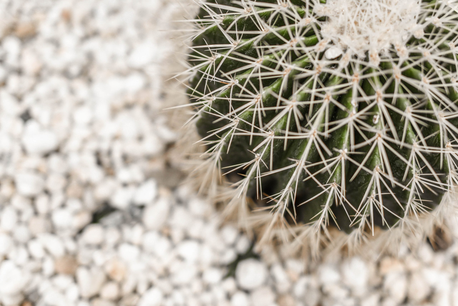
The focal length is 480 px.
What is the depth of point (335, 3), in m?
0.16
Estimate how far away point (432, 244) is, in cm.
21.6
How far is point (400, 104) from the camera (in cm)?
15.3
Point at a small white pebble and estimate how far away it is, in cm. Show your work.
Location: (251, 274)
Endpoints: (236, 281), (266, 266)
Apparent size = √((266 − 236)² + (281 − 266)²) = 34 px
Actual size ≈ 1.4 cm
Distance = focal length × actual size ÷ apparent size = 480 × 1.4 ÷ 34 = 19.8 cm
